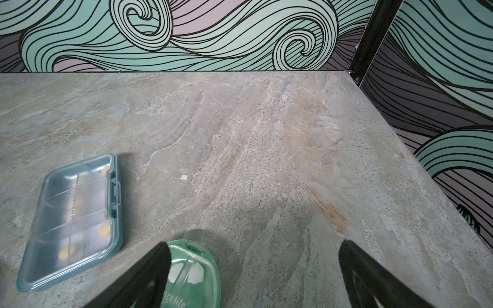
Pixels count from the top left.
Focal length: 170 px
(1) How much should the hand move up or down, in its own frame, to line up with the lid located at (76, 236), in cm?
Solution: Shift 5.3 cm down.
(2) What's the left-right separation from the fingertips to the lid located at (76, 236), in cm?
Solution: From here, 16.8 cm left.
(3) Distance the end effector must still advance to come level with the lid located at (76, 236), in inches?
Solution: 2.0 in along the approach axis.
